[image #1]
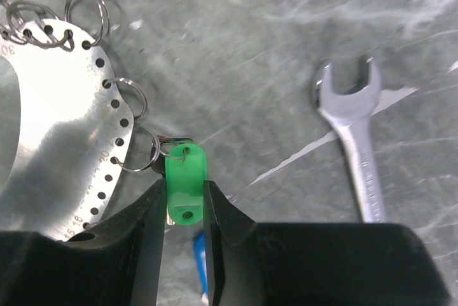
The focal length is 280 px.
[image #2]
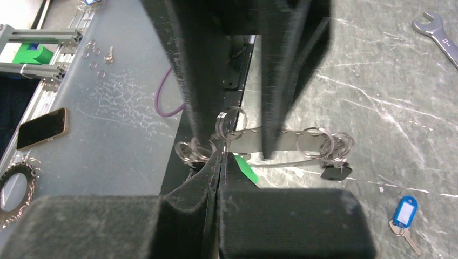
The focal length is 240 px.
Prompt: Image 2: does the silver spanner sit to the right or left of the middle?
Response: Right

